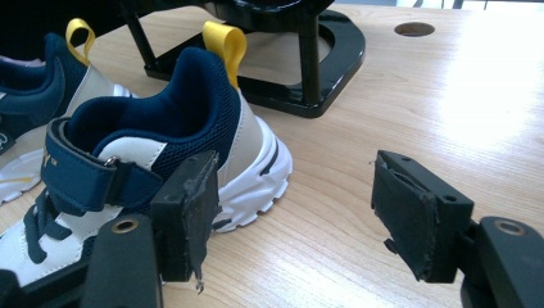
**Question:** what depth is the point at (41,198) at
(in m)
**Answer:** 0.146 meters.

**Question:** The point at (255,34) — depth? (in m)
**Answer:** 0.436 meters.

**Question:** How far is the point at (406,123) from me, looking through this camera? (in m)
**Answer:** 0.243 meters.

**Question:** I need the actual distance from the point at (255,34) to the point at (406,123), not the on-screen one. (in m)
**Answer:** 0.289 meters.

